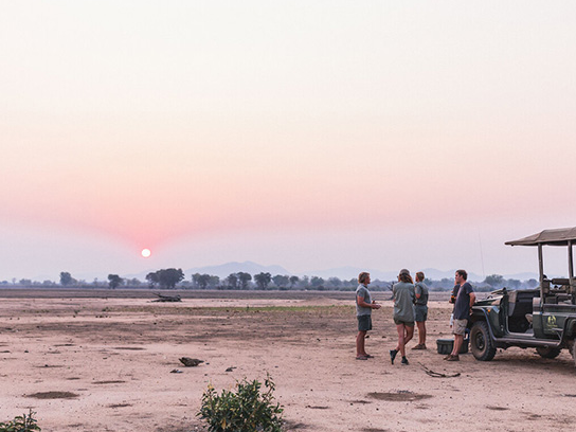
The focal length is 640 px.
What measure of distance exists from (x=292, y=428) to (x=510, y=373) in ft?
22.9

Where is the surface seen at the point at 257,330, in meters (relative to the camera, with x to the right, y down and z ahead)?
(-1.19, 4.60, 25.78)

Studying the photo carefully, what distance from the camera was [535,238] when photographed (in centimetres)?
1452

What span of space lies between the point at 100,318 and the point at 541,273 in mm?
26767

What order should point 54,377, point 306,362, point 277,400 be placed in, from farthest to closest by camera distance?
point 306,362 → point 54,377 → point 277,400

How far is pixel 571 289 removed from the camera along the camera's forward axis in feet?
44.9

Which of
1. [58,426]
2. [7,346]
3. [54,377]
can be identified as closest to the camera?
[58,426]

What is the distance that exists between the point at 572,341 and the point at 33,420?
1037 cm

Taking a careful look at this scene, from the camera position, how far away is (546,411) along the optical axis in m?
9.25

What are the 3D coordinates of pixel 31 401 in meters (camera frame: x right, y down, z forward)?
(-3.91, 2.84, 10.06)

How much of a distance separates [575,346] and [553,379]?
0.87 m

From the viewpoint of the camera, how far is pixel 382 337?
877 inches

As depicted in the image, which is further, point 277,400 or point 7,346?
point 7,346

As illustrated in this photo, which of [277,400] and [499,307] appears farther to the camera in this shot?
[499,307]

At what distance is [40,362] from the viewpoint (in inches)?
591

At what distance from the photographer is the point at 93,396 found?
1045 centimetres

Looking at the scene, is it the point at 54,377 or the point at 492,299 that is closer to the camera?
the point at 54,377

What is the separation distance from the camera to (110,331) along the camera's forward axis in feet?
81.7

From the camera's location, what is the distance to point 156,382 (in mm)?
11968

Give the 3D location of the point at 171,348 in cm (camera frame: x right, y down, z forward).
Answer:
(-327, 374, 1826)

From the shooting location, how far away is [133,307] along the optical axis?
52.9 m

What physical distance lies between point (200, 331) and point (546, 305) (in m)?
14.9

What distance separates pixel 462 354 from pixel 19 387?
34.7 feet
